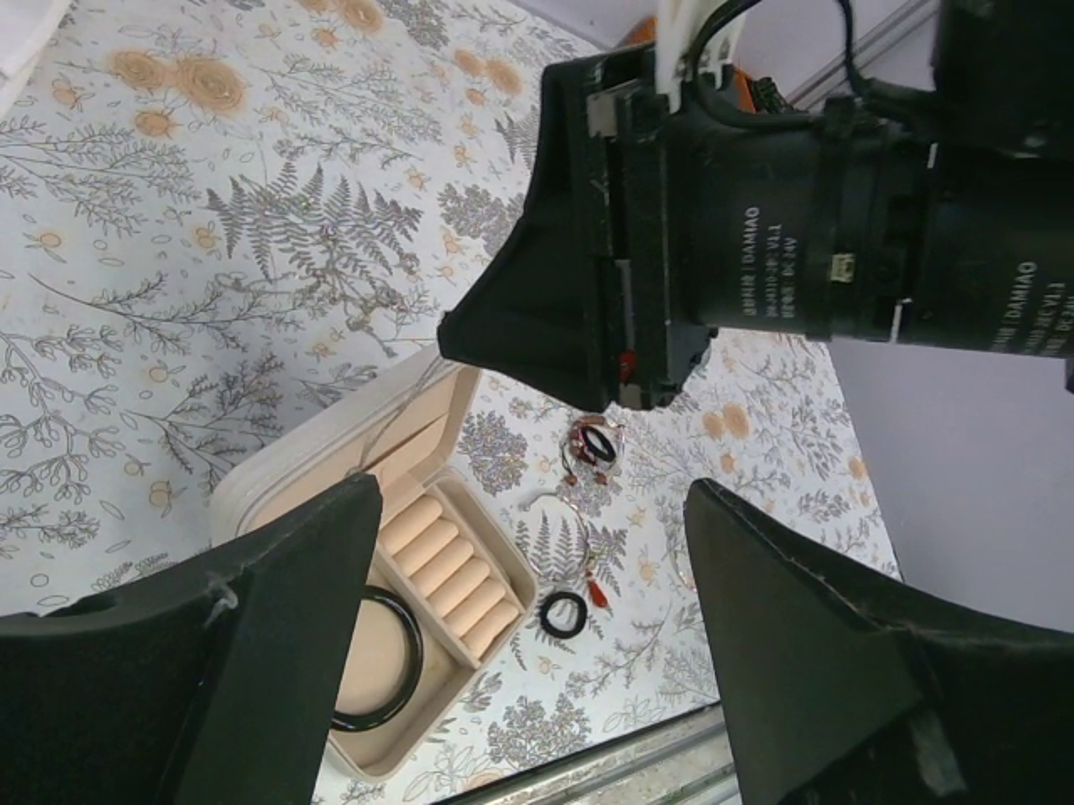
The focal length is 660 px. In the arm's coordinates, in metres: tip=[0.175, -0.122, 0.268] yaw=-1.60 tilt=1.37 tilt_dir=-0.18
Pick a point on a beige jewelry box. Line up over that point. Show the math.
Beige jewelry box: pixel (371, 423)
Spot straight below the gripper: (243, 619)
Gap right in the image: about 0.012 m
Gap up in the image: about 0.071 m
Image right, in the arm's axes = (cos(yaw), sin(yaw)) = (cos(-1.60), sin(-1.60)) = (-0.029, -1.000)
Image up, in the arm's axes = (-sin(yaw), cos(yaw)) = (1.000, -0.029)
Move = gap right * image right + gap up * image up = 0.012 * (-0.029, -1.000) + 0.071 * (1.000, -0.029) = (0.071, -0.014) m
New position = tip + move = (0.175, -0.122) + (0.071, -0.014) = (0.246, -0.136) m
Distance to move = sqrt(0.071^2 + (-0.014)^2) = 0.072 m
Lined up to begin with (within 0.02 m)? 0.072 >= 0.02, so no
